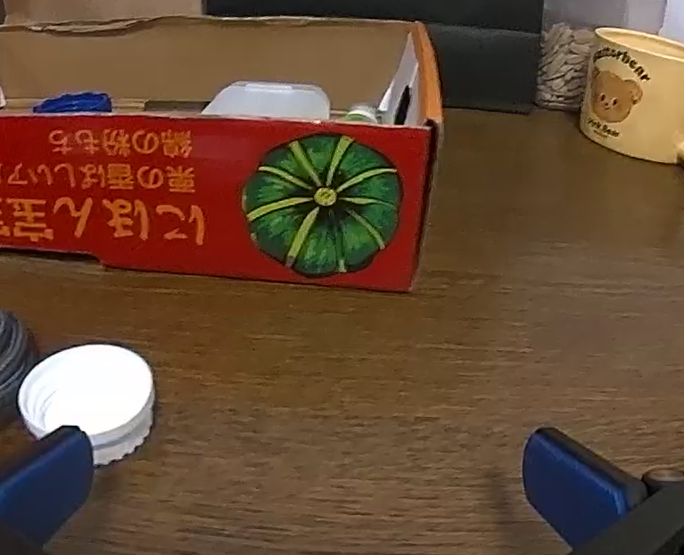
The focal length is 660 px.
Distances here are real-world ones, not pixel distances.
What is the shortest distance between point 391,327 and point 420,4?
31.0 cm

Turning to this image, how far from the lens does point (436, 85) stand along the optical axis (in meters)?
0.279

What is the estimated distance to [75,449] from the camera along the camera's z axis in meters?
0.116

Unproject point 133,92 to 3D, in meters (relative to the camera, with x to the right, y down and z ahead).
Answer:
(-0.154, -0.138, 0.462)

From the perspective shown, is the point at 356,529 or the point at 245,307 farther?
the point at 245,307

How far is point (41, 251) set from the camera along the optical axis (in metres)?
0.282

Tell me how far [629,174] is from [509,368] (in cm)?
23.6

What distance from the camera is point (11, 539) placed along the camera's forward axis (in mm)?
68

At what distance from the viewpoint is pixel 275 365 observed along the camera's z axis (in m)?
0.228

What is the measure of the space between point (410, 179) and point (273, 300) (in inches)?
2.84

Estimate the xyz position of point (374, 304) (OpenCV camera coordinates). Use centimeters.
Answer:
(1.3, 1.1, 26.1)

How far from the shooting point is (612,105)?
0.427m

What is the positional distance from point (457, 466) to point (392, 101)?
27.7 centimetres

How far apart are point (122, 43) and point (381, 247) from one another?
301mm

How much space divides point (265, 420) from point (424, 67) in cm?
19.1

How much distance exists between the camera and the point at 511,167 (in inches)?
15.55

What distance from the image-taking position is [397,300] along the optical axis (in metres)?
0.266

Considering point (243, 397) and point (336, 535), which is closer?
point (336, 535)

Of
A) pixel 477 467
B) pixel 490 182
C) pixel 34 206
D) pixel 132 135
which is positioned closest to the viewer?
pixel 477 467

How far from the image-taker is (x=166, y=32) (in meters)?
0.436

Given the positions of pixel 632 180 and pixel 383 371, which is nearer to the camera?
pixel 383 371

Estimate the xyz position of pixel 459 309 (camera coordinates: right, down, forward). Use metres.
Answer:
(0.047, 0.013, 0.262)

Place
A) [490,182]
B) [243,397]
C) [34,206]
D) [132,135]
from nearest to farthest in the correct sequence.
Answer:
[243,397] → [132,135] → [34,206] → [490,182]
